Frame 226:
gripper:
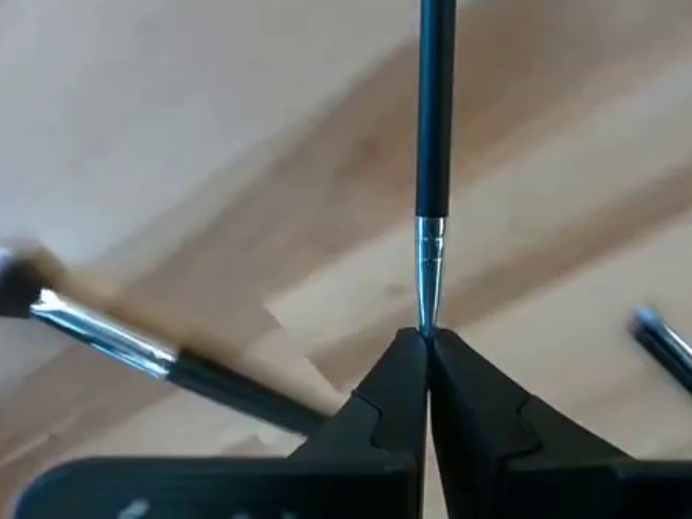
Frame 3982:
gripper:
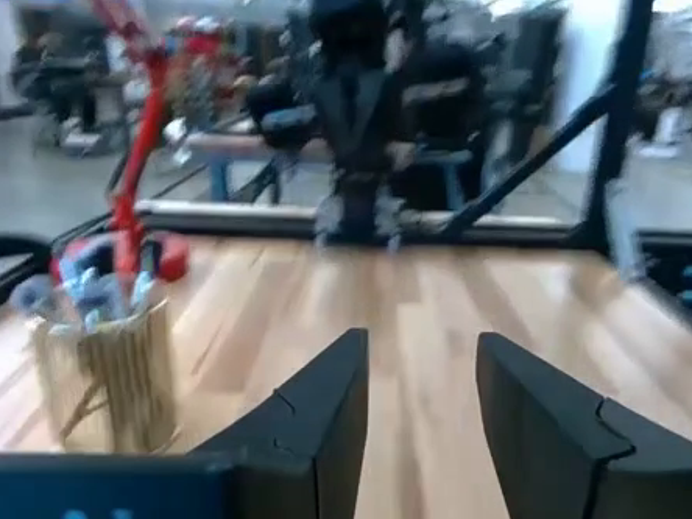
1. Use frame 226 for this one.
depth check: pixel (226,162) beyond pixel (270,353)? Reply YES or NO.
NO
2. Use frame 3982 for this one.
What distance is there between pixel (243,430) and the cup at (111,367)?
27.7 centimetres
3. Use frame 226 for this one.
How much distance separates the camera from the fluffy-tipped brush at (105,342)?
17.5 centimetres
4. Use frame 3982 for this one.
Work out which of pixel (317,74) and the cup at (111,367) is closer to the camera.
the cup at (111,367)
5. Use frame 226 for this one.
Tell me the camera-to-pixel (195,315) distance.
17.6 centimetres
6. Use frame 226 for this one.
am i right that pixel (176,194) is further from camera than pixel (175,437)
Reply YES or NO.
NO
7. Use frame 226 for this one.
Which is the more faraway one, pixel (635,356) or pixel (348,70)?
pixel (635,356)
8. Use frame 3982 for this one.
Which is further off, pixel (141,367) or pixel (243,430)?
pixel (141,367)
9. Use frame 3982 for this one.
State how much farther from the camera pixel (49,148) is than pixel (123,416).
515.4 centimetres
